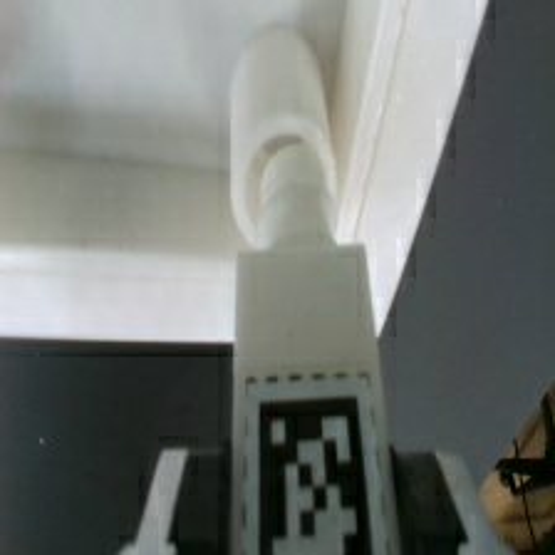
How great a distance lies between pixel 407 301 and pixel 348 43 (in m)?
0.098

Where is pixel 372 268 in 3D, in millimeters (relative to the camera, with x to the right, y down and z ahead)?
(33, -1, 143)

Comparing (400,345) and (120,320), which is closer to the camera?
(120,320)

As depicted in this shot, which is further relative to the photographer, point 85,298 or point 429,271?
point 429,271

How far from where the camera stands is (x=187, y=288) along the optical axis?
13.8 cm

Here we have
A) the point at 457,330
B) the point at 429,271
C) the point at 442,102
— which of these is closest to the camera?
the point at 442,102

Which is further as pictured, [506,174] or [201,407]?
[201,407]

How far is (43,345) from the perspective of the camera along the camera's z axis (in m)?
0.189

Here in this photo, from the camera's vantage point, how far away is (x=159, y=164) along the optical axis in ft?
0.477

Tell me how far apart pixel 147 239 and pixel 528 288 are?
187 mm

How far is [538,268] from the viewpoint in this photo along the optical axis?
0.643 ft

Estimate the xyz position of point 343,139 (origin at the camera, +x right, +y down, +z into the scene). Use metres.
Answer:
(0.020, -0.024, 0.126)

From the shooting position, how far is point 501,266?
193 mm

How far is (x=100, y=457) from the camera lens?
0.239 metres

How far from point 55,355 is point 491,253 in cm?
21.4

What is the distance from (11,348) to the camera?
0.188 meters

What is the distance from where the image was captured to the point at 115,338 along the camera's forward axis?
145mm

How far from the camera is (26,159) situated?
0.138m

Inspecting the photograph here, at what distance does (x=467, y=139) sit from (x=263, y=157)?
0.088m

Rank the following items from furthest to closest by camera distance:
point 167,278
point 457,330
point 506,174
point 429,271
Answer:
1. point 457,330
2. point 429,271
3. point 506,174
4. point 167,278

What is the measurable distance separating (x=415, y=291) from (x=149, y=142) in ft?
0.426

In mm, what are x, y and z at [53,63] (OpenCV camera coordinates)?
(-73, -38, 126)

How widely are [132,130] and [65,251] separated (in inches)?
1.26
